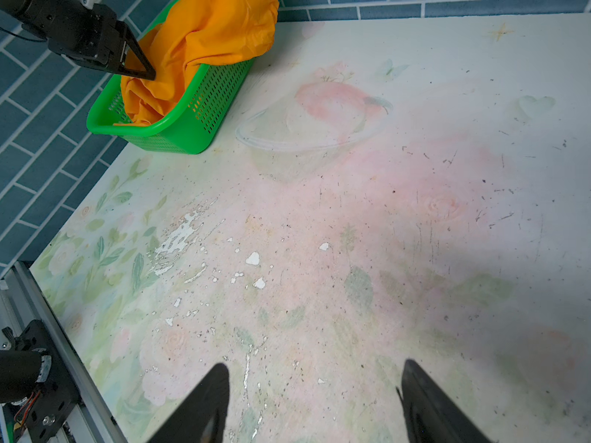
The orange shorts at (210, 34) appear at a camera distance of 0.389 m.
Relative to the camera, the green perforated basket at (180, 134) sits at a depth of 0.426 m.
From the lens, the point at (48, 318) is about 0.449 m away.
Of the point at (336, 387) and the point at (530, 41), the lower depth value goes to the point at (336, 387).
The distance between the camera and the point at (36, 302) comes out to 0.482 m.
